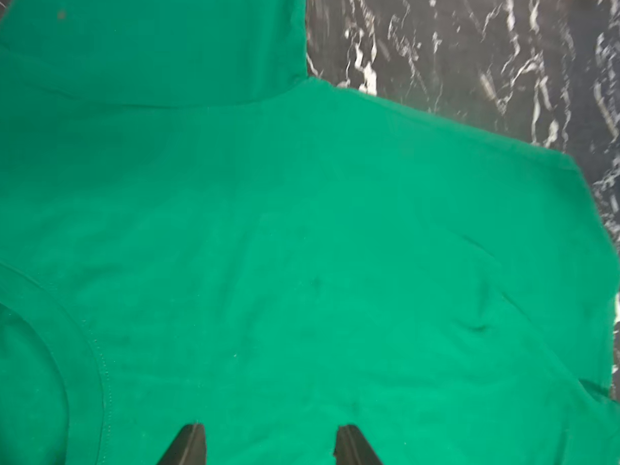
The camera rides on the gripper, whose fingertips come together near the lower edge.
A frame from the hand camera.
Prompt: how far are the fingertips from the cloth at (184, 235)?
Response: about 6.1 inches

